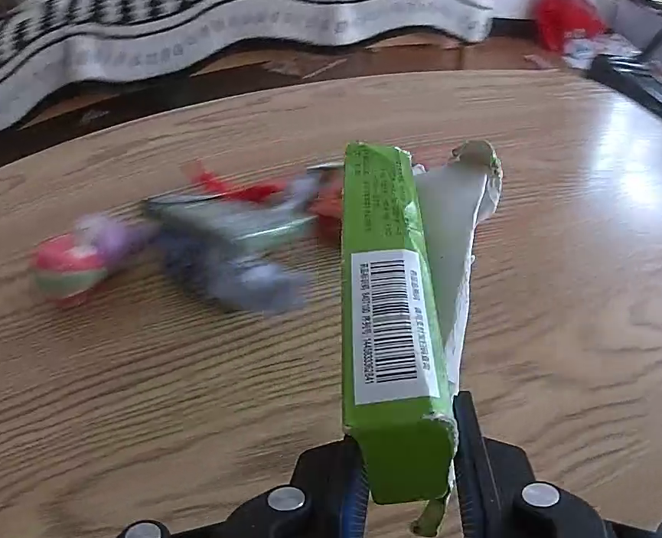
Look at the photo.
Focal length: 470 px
Q1. Give the pixel coordinates of the table.
A1. column 23, row 409

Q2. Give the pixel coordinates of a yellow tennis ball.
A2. This photo doesn't show any yellow tennis ball.

Q3. Estimate the camera's range to point column 307, row 198. Measure in cm. Roughly is fine.
A3. Looks like 32 cm.

Q4. what depth is point column 348, row 47 at
Measure in cm. Roughly is fine.
A4. Roughly 104 cm.

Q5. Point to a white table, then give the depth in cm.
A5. I'd need a view that shows the white table, and this one doesn't.

